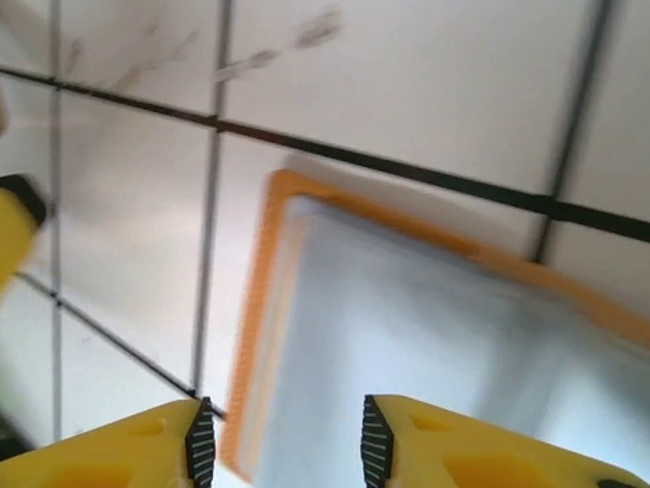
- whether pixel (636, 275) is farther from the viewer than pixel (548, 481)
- Yes.
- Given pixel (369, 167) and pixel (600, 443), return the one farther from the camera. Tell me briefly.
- Comparing how far pixel (369, 167) and pixel (600, 443) are from the camera, the farther is pixel (369, 167).
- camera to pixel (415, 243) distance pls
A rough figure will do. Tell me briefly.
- In camera coordinates, pixel (415, 243) has a depth of 13 centimetres.
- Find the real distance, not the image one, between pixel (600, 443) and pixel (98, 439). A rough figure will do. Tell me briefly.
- distance from pixel (600, 443) to pixel (98, 439) is roughly 9 centimetres
